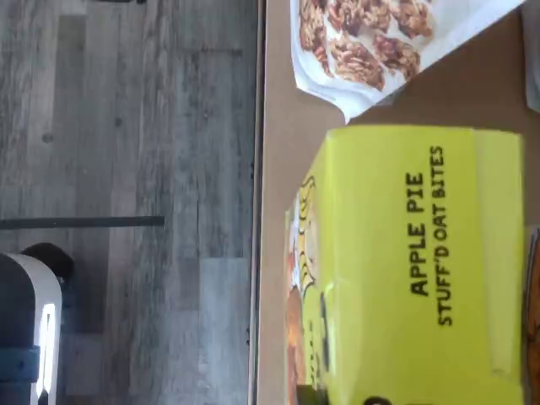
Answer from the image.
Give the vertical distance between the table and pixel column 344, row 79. 0.040 metres.
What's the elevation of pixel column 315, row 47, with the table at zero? 0.038 metres.
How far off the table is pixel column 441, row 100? 0.000 metres.
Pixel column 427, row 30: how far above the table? 0.104 metres.
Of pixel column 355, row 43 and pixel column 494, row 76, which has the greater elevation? Pixel column 355, row 43.
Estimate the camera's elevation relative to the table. 0.266 metres.
